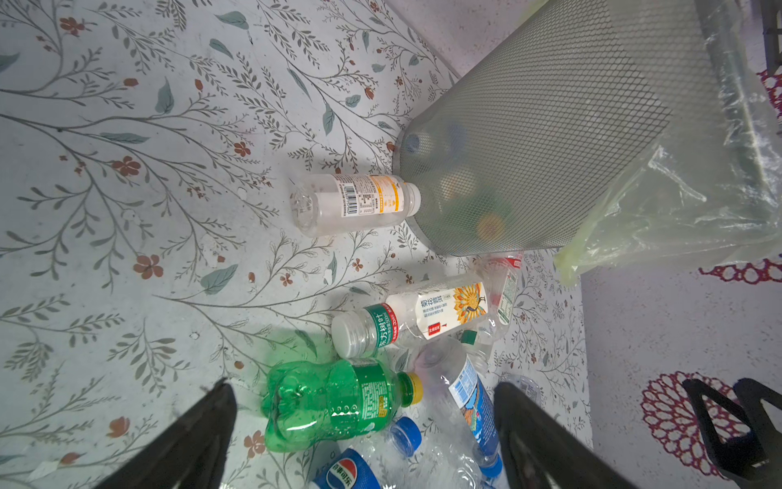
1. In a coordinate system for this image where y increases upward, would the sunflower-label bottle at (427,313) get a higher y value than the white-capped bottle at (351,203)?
No
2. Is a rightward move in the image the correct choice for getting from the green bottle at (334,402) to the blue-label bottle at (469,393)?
Yes
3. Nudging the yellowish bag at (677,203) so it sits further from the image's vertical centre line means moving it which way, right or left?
Right
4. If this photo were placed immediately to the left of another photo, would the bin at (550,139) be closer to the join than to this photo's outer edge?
Yes
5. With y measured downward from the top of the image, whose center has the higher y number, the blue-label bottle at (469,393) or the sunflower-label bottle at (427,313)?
The blue-label bottle
